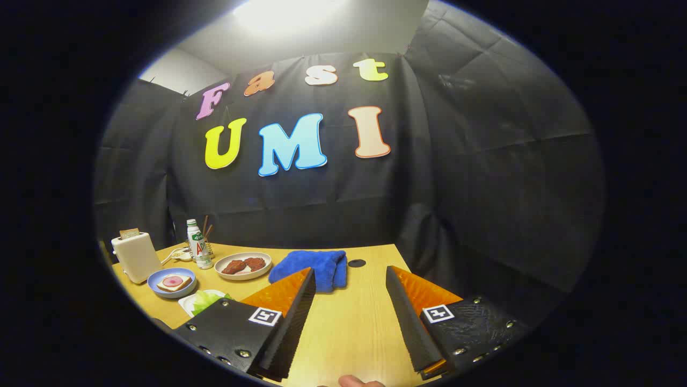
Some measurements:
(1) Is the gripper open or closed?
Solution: It is open.
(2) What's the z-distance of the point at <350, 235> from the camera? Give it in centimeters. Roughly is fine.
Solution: ~75 cm
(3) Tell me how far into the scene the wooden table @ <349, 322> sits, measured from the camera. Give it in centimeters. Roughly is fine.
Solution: ~23 cm
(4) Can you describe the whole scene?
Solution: A light wooden table stands in front of black curtains, with a toaster, a white and green bottle, dishes of food and a crumpled blue cloth on it. Colourful letters spelling "Fast UMI" hang on the curtain, and a bright light shines from the ceiling. The black and orange jaws of a gripper extend into view from below.
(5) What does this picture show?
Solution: A gripper with two jaws reaches over a wooden table holding plates of food, a bottle and a blue cloth, with colourful letters on a black curtain behind.
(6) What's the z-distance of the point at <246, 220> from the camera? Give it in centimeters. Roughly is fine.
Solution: ~73 cm
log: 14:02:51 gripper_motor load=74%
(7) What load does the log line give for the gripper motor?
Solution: 74%
